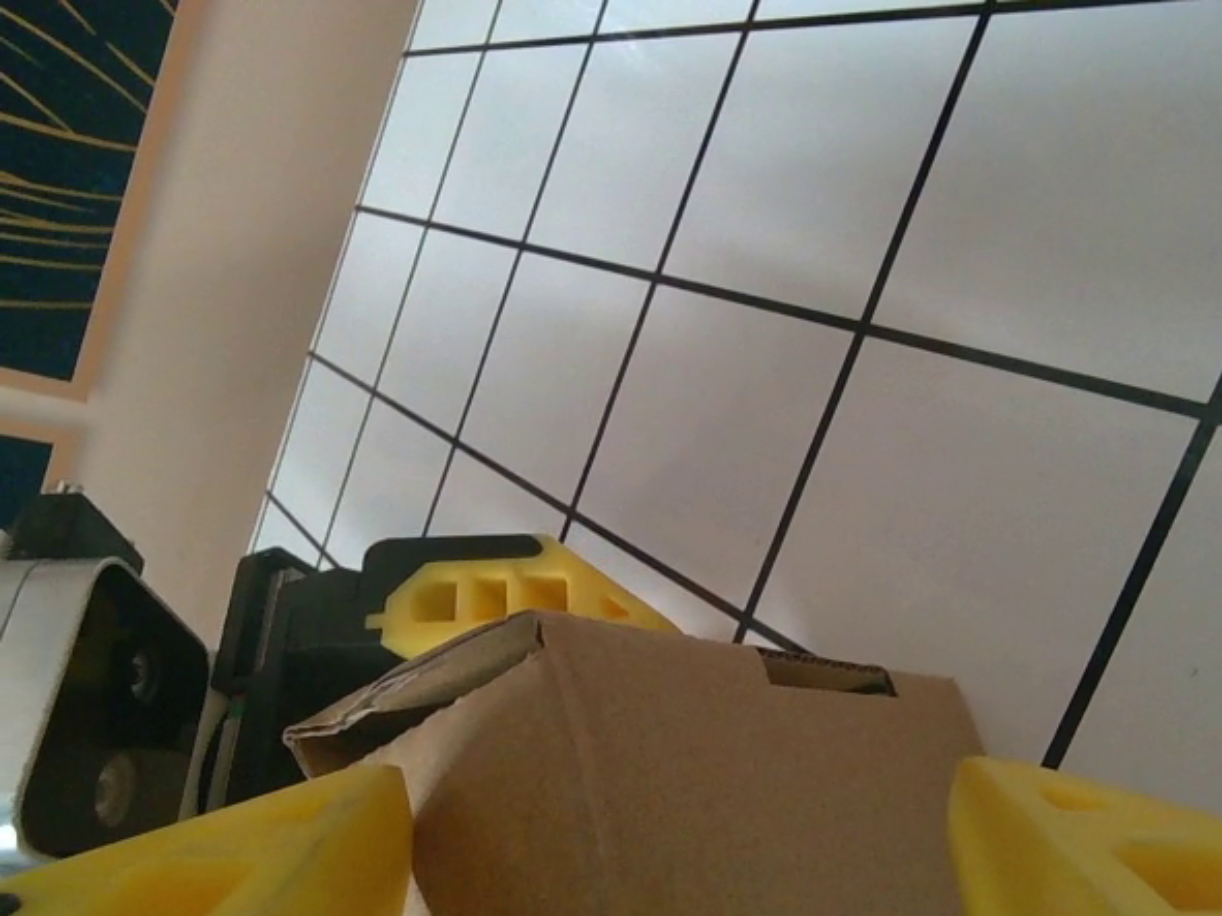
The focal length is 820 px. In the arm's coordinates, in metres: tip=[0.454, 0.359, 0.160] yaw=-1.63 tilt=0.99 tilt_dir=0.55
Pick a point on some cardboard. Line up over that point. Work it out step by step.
Cardboard: pixel (654, 811)
Spot straight below the gripper: (1071, 770)
Gap right in the picture ≈ -0.008 m
Gap up in the picture ≈ 0.000 m
Picture right, in the arm's axes = (cos(yaw), sin(yaw)) = (cos(-1.63), sin(-1.63)) = (-0.059, -0.998)
Picture up, in the arm's axes = (-sin(yaw), cos(yaw)) = (0.998, -0.059)
Move = gap right * picture right + gap up * picture up = -0.008 * (-0.059, -0.998) + 0.000 * (0.998, -0.059) = (0.000, 0.008) m
Target = tip + move = (0.454, 0.359) + (0.000, 0.008) = (0.454, 0.367) m
Length of the move = sqrt(0.000^2 + 0.008^2) = 0.008 m
Already lined up (within 0.02 m)? 0.008 < 0.02, so yes
